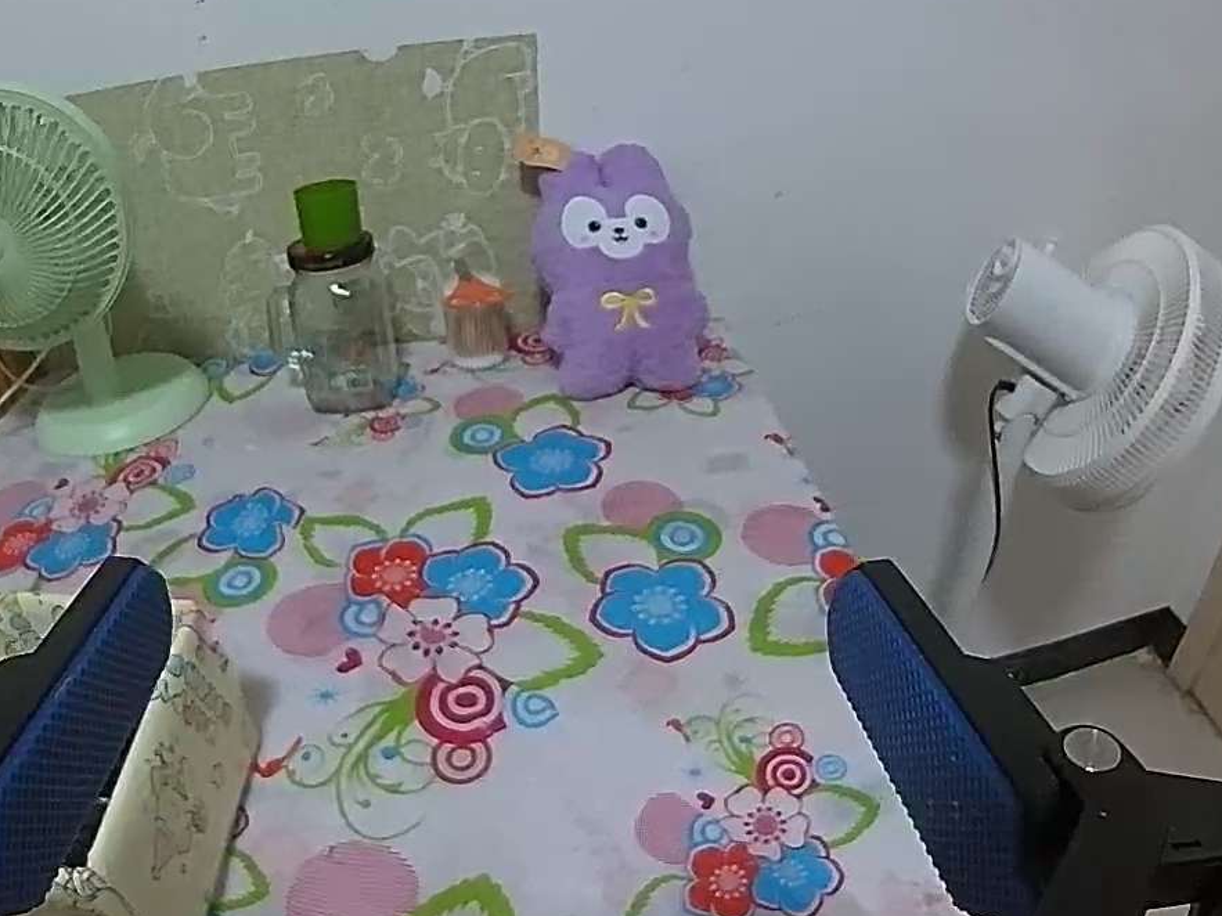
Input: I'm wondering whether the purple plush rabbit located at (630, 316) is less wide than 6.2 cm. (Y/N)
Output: N.
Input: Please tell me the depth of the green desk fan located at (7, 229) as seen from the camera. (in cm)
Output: 54.8 cm.
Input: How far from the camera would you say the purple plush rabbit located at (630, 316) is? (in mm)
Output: 681 mm.
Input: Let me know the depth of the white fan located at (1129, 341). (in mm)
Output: 628 mm.
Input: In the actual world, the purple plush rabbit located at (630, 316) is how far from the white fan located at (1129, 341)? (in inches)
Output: 18.8 in.
